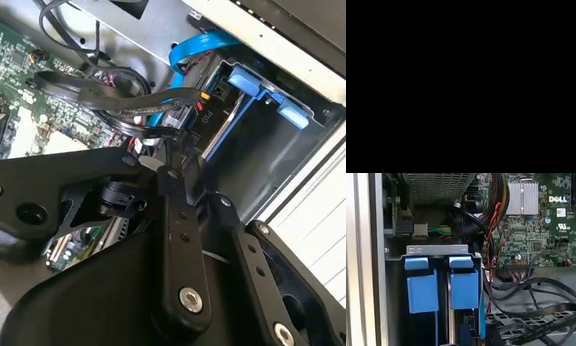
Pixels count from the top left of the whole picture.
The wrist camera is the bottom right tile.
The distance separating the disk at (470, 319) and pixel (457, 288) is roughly 2.7 cm.
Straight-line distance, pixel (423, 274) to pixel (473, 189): 16.9 cm.
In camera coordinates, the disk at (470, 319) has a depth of 18.1 cm.
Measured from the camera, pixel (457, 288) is 17.3 cm away.
